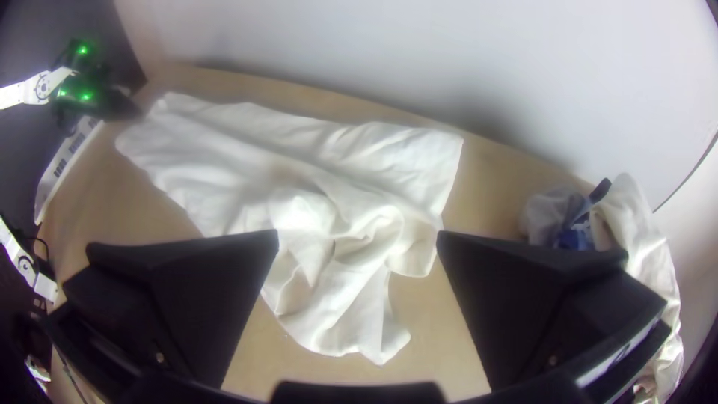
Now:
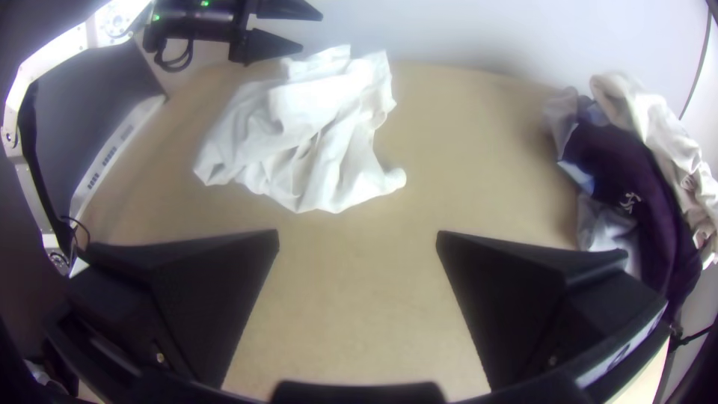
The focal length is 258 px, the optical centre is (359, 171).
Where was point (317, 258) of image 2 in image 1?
[248, 349]
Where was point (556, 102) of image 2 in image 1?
[544, 201]
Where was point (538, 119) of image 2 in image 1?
[518, 216]
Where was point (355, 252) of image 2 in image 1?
[284, 353]
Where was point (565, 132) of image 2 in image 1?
hidden
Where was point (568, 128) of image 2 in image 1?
[549, 247]
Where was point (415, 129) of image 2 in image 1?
hidden
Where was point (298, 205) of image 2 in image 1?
hidden
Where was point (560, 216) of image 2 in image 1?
hidden
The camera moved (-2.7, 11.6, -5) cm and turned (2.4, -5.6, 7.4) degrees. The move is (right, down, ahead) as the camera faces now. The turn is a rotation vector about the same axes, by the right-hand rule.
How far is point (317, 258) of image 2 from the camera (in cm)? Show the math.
Match in image 1: (248, 349)
Lens distortion: too large to triangulate
Estimated depth ≈ 25.3 cm
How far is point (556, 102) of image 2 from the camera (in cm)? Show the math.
Match in image 1: (544, 201)
Lens distortion: too large to triangulate
Estimated depth ≈ 27.1 cm
